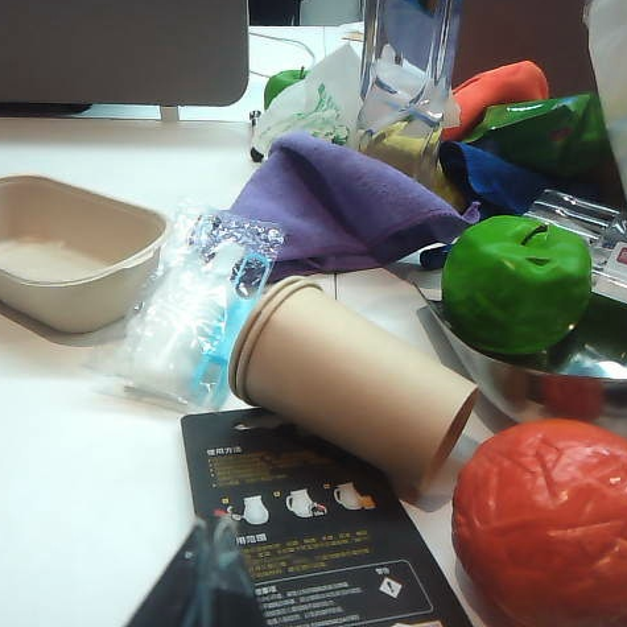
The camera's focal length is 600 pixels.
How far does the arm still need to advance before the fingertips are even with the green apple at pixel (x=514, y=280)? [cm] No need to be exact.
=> 22 centimetres
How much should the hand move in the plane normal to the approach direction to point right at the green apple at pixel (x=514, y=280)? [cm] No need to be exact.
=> 14 centimetres right and 6 centimetres down
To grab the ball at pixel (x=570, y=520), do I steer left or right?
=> right
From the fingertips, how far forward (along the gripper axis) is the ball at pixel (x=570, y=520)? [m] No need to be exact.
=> 0.07 metres
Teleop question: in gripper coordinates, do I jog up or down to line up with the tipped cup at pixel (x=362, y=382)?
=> down
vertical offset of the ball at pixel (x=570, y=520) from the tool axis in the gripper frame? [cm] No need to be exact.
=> 7 centimetres down
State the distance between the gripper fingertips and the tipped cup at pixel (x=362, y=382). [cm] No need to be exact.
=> 17 centimetres
